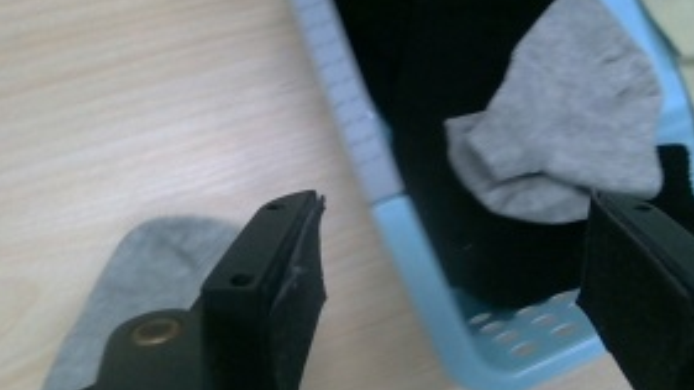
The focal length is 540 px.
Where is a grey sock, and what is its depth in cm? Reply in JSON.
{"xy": [564, 129], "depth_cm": 21.2}
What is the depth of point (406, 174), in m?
0.226
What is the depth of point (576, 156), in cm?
21.3
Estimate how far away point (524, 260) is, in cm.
21.3
